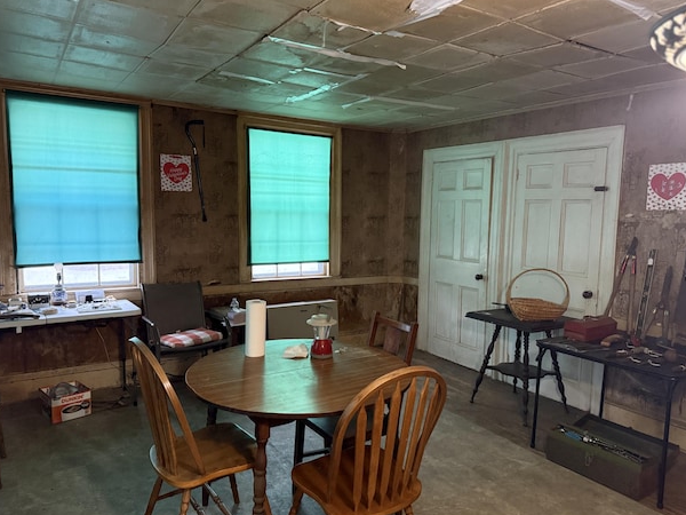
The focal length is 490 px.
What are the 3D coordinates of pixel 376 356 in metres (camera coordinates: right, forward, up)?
(0.18, 2.58, -0.53)

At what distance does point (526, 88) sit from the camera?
11.4 feet

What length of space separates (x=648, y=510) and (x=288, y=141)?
404 centimetres

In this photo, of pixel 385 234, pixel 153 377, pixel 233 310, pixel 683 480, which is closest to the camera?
pixel 153 377

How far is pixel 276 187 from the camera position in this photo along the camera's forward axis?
190 inches

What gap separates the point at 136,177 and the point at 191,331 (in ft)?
4.53

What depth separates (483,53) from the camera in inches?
108

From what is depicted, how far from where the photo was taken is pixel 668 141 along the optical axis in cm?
327

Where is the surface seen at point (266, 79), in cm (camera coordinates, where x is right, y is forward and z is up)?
(-53, 340, 124)

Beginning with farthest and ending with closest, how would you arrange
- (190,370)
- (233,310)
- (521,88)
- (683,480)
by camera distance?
(233,310) > (521,88) > (683,480) > (190,370)

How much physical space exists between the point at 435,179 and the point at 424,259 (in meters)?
0.87

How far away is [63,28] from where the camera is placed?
2.49 m

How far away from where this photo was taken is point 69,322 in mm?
3638

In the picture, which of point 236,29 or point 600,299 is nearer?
point 236,29

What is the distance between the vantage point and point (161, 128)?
13.7 ft

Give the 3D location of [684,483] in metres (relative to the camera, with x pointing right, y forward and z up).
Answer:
(2.00, 2.82, -1.32)

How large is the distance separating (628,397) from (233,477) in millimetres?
2853

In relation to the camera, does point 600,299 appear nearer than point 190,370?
No

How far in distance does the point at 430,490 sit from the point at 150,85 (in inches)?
131

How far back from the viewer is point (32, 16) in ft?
7.68

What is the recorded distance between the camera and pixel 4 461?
2.93m

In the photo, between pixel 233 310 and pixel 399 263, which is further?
pixel 399 263

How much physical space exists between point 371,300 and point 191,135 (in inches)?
101
